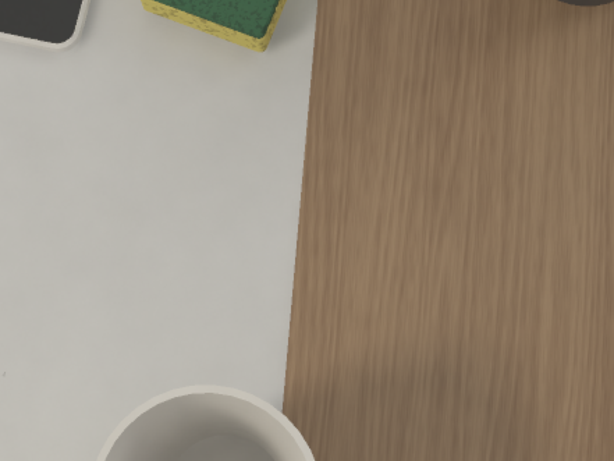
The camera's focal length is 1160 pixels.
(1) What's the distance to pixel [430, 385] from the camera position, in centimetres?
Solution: Approximately 54 cm.
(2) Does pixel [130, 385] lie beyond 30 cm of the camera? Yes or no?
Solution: Yes.
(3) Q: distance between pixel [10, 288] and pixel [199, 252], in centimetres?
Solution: Approximately 9 cm.
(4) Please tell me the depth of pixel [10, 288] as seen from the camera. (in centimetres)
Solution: Approximately 55 cm.
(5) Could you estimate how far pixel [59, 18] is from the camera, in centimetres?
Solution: Approximately 57 cm.
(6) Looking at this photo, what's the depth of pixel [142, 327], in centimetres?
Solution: Approximately 55 cm.
